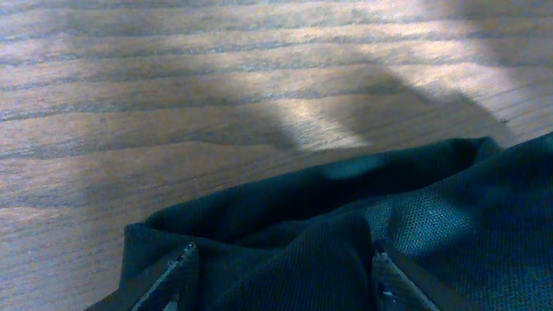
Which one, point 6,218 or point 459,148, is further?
point 459,148

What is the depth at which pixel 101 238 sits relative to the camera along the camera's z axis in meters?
0.106

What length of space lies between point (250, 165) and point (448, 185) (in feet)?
0.264

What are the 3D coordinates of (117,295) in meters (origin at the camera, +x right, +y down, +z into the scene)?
(-0.034, 0.030, 0.059)

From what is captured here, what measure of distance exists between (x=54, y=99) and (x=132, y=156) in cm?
3.7

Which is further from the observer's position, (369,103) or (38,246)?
(369,103)

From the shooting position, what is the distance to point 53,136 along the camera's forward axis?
4.20 inches

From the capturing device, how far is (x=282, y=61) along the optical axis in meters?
0.131

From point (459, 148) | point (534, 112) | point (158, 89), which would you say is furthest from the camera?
point (534, 112)

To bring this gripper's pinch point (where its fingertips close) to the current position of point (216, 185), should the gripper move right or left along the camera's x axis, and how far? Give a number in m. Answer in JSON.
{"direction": "left", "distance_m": 0.025}

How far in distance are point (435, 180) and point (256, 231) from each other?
0.089 m

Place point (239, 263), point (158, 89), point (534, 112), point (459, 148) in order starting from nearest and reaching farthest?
point (239, 263) < point (158, 89) < point (459, 148) < point (534, 112)

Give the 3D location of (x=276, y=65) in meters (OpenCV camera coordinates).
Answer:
(-0.001, -0.042, 0.130)

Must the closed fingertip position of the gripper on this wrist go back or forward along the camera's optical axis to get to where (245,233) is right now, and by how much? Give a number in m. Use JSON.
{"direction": "forward", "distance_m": 0.018}

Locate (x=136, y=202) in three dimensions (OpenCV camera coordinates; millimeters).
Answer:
(-56, 18, 110)

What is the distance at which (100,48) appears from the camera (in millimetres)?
115

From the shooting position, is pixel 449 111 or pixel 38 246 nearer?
pixel 38 246

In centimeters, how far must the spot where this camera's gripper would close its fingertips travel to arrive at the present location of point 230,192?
3.3

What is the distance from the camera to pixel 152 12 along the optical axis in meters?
0.121

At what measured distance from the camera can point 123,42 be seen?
0.117 m

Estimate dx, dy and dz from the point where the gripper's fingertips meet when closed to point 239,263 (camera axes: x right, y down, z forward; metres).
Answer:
(-0.013, 0.003, 0.002)

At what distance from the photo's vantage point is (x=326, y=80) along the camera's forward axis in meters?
0.134

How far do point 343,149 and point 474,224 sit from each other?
5.8 cm

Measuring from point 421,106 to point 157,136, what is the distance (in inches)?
5.02

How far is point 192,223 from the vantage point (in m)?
0.109

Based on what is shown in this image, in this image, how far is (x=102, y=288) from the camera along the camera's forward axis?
0.103m

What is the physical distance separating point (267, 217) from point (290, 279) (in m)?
0.032
